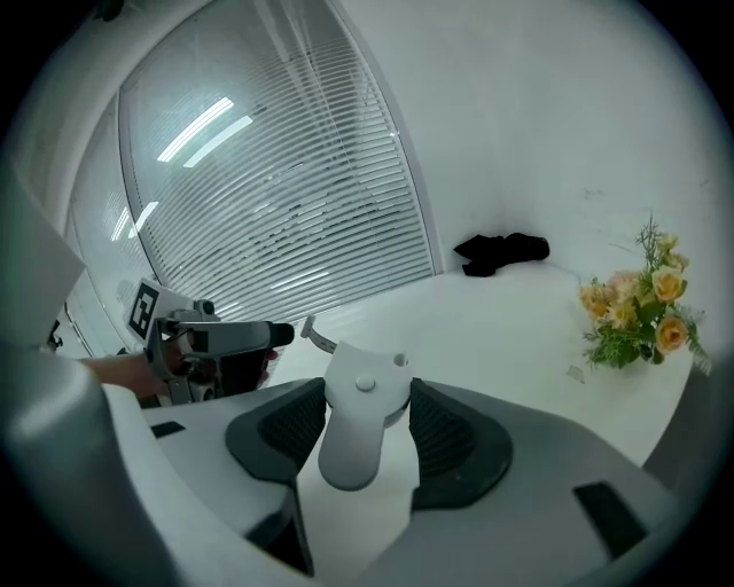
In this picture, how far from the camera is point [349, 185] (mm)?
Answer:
467 millimeters
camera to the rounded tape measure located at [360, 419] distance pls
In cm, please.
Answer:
7.8 centimeters
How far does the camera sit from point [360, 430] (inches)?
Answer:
2.9 inches
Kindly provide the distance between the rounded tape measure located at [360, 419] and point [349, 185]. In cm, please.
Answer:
55.1 centimeters
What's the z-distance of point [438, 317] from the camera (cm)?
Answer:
36.8 centimeters
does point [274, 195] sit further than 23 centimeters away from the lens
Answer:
yep
